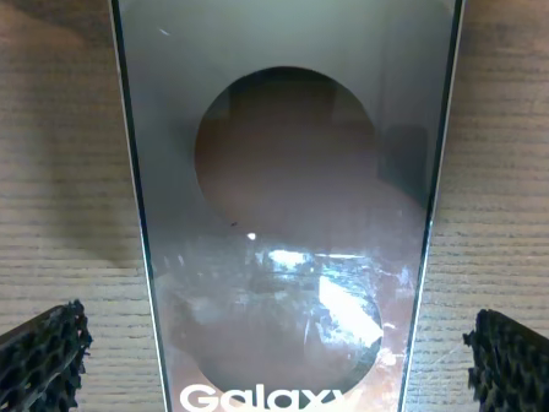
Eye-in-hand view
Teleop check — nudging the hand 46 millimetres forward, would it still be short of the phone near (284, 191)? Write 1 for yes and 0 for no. 0
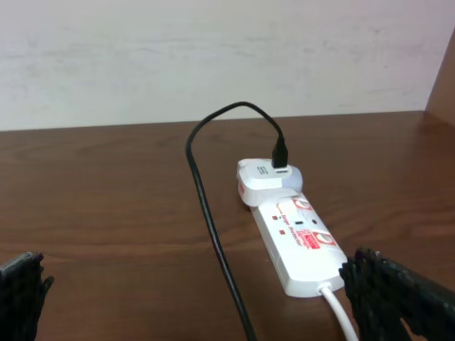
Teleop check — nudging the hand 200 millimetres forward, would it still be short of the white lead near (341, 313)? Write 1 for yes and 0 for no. 0
